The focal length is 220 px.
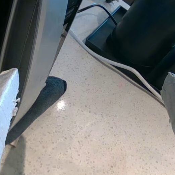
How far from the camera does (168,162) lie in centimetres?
39.2

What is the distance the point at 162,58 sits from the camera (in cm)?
49.1

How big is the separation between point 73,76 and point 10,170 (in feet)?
0.710

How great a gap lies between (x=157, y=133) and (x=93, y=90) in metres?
0.146

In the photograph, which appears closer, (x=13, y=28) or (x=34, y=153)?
(x=13, y=28)

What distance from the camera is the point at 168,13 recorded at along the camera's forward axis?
1.336ft

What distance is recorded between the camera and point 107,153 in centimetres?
34.9

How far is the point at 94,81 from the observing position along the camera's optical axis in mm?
443

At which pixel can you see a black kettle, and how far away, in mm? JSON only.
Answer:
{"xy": [156, 18], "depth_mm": 421}

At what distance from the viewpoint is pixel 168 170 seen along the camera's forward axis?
1.242 feet

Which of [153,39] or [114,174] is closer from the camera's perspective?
[114,174]

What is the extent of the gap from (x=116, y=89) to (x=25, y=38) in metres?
0.346

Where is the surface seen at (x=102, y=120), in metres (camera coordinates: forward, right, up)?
(0.387, 0.024, -0.057)

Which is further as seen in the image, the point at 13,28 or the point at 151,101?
the point at 151,101

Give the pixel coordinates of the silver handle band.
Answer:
(46,28)

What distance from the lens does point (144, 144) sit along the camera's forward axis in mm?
393

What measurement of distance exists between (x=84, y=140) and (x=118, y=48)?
24.2cm

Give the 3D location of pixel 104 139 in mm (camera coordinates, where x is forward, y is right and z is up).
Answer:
(364, 27, -86)

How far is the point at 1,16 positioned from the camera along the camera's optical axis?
0.117 m

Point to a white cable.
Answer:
(119, 65)
